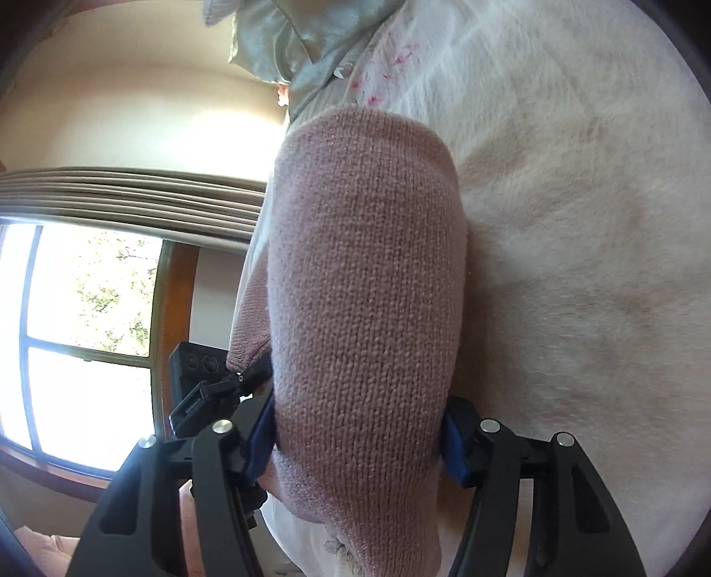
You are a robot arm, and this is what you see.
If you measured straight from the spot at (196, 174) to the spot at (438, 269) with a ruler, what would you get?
52.1 in

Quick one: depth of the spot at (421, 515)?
3.1 in

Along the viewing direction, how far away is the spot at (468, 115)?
5.0 in

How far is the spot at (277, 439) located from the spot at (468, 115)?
7.7 in

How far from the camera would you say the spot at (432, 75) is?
6.4 in

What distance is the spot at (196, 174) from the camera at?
39.6 in

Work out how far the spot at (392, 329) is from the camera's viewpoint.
3.3 in

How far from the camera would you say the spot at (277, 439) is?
3.6 in

